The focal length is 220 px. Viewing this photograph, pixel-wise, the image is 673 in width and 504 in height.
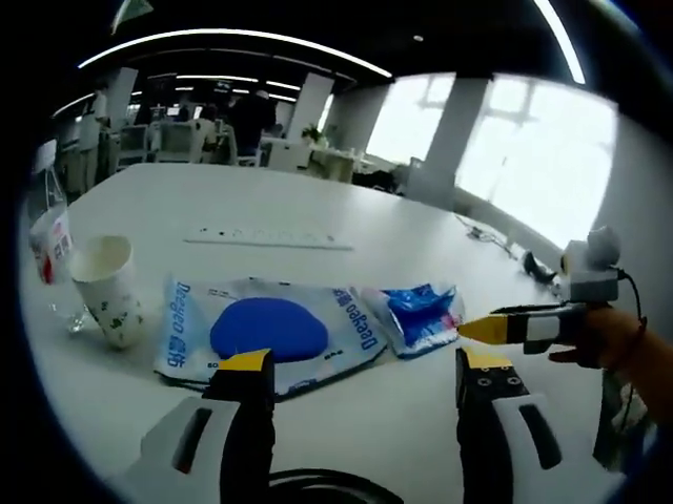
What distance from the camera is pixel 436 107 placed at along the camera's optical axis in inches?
104.67

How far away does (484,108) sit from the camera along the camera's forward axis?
1983mm

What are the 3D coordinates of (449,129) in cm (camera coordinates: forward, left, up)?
(245.1, -121.5, 171.3)

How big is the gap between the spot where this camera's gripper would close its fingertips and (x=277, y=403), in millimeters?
86

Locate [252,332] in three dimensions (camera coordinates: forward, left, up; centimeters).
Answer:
(17.4, 9.3, -6.6)

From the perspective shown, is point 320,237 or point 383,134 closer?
point 320,237

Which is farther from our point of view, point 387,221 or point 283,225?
point 387,221

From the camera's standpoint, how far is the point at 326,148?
3.077 metres

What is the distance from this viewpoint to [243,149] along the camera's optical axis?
6.465 feet

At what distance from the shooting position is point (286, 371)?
0.527 ft

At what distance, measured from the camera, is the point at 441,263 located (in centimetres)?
49.2

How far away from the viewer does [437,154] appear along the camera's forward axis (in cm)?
265.1

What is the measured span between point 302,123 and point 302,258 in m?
5.622

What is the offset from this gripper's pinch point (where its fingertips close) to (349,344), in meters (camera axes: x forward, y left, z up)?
(0.079, 0.006, -0.033)

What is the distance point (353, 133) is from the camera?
179.12 inches

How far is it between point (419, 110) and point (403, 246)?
3.534 m

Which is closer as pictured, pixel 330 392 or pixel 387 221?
pixel 330 392

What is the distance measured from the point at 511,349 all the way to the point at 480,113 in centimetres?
289.7

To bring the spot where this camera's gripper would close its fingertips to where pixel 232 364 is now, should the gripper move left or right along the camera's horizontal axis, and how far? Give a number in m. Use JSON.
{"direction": "left", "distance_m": 0.056}

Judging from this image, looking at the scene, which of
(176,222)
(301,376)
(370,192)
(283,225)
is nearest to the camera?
(301,376)

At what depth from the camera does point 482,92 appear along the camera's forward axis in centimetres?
193.9

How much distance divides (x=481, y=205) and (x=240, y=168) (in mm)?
2355

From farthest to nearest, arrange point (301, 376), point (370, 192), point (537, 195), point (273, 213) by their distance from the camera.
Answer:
point (537, 195) → point (370, 192) → point (273, 213) → point (301, 376)

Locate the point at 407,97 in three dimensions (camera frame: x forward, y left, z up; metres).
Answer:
(3.162, -0.872, 2.868)

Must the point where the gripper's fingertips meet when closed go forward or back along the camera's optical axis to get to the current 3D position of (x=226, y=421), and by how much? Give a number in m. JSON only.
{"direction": "back", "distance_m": 0.075}

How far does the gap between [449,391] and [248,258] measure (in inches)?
11.66

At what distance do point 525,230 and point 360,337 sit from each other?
2.273 metres
